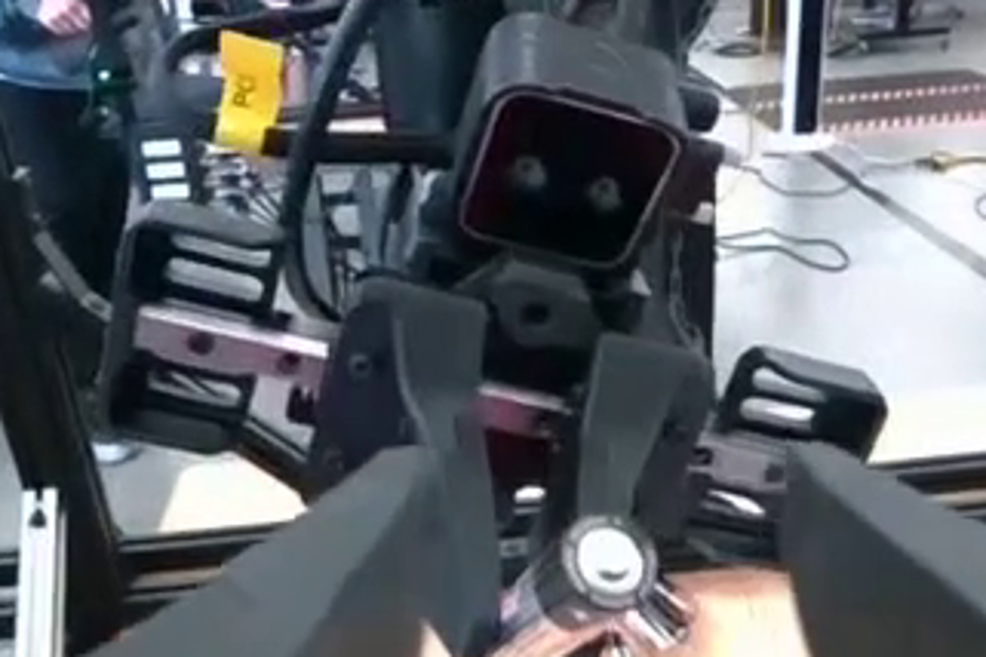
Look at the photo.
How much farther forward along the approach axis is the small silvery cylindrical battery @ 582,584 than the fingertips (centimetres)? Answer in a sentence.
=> Moving straight along its axis, the tool tip reaches the level of the small silvery cylindrical battery @ 582,584 after 1.9 centimetres.
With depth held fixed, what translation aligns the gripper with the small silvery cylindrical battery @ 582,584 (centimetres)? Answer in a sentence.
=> Relative to where the gripper currently aims, the small silvery cylindrical battery @ 582,584 lies 0.1 centimetres to the left and 2.4 centimetres down.
